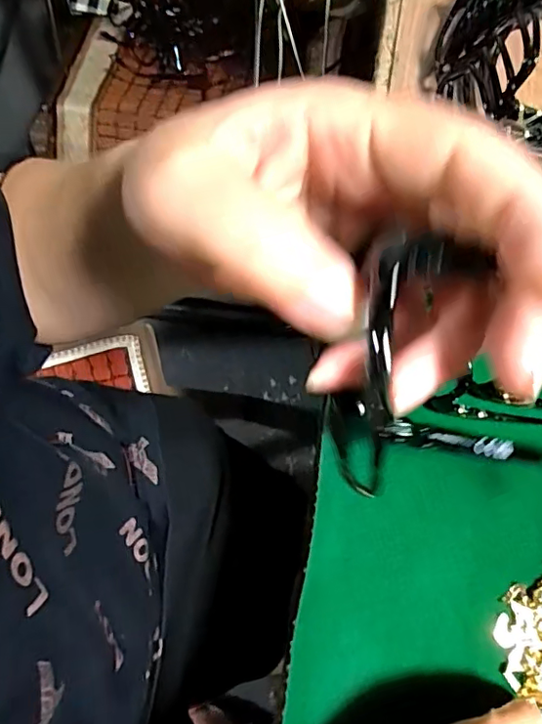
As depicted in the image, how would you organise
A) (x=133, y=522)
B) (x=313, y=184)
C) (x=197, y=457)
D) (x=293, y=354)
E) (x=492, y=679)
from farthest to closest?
(x=293, y=354) > (x=197, y=457) > (x=133, y=522) > (x=492, y=679) > (x=313, y=184)

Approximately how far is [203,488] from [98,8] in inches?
29.89

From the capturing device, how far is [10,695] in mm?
224

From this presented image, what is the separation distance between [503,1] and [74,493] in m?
0.412

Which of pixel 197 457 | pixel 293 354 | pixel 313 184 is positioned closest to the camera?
pixel 313 184

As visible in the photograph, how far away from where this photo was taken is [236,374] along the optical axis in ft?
3.623

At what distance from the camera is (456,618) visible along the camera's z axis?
291mm

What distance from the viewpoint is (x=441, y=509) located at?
30.6 centimetres

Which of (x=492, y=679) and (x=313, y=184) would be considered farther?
(x=492, y=679)

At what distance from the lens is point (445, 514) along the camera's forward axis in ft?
1.002

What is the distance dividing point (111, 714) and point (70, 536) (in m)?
0.097

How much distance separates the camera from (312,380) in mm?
151

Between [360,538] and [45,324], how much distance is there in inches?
7.95

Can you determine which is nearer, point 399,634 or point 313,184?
point 313,184

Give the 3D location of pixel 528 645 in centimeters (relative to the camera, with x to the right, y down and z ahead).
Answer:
(13.5, 14.7, 28.1)

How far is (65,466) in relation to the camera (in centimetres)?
28.5

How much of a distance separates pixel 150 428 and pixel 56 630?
21.1cm

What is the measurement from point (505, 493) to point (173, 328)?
34.62 inches

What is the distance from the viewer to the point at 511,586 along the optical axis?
293 mm

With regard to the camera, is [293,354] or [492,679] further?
[293,354]

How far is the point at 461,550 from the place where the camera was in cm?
30.1

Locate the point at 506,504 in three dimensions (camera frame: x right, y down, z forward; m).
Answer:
(0.135, 0.081, 0.306)

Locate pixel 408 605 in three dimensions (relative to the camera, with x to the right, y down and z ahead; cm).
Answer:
(7.5, 13.1, 29.5)
